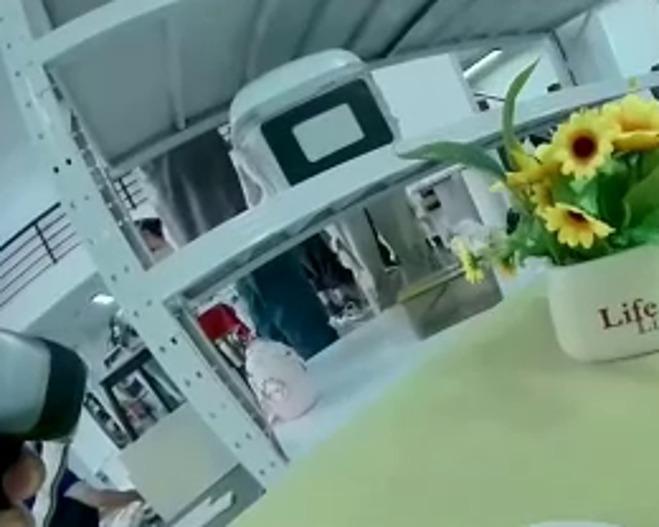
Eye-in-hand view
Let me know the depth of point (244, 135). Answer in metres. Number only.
0.816
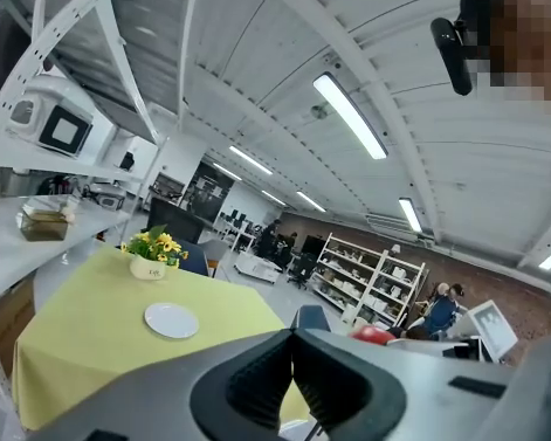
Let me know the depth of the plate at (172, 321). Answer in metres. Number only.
0.411
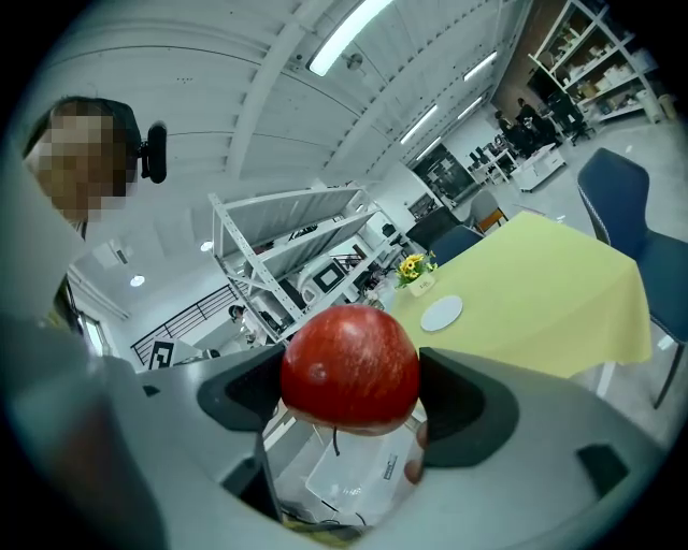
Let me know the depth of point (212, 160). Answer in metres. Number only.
1.306
